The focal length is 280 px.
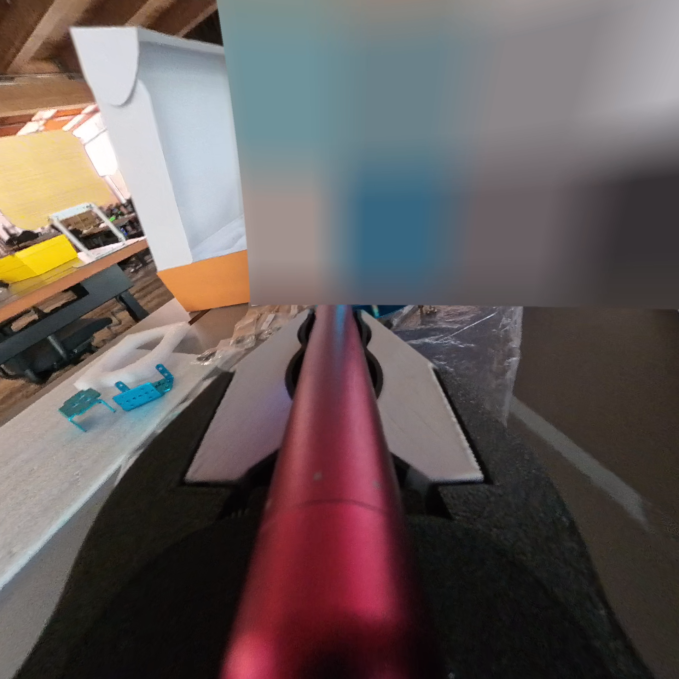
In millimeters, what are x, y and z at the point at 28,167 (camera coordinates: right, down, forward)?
(-963, -534, 882)

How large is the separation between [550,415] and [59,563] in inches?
14.41

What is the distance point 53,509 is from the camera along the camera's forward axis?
24.6 cm

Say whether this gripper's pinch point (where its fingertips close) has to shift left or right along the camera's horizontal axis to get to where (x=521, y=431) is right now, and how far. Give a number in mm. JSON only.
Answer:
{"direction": "right", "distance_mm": 120}

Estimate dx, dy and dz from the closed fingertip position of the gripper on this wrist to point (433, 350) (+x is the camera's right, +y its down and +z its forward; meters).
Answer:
(0.088, 0.025, 0.115)

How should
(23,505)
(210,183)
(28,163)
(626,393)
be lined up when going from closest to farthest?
(626,393) → (23,505) → (210,183) → (28,163)

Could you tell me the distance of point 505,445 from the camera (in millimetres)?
70

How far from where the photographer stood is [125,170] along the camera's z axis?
0.382 m

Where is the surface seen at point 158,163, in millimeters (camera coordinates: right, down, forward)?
(-230, -224, 363)

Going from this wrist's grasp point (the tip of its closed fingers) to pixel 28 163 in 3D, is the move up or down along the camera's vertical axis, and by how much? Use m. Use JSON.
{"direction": "up", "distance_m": 0.528}

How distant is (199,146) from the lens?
51.0 cm

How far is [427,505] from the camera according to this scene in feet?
0.209

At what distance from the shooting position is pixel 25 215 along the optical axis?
895mm

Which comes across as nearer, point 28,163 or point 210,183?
point 210,183

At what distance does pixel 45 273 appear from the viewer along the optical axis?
3.872 ft

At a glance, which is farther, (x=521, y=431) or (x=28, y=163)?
(x=28, y=163)

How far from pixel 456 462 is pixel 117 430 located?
0.366 metres

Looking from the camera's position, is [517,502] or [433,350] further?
[433,350]

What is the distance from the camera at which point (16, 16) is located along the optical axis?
3840 mm

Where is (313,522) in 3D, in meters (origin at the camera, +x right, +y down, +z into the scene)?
(-0.004, 0.029, 0.045)

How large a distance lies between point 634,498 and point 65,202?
148.5cm

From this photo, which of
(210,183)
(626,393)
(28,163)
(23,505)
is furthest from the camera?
(28,163)

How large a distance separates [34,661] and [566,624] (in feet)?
0.248

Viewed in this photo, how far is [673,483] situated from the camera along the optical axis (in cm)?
14.6

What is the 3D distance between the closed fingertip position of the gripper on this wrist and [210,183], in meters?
0.565

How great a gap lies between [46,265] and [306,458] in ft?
5.724
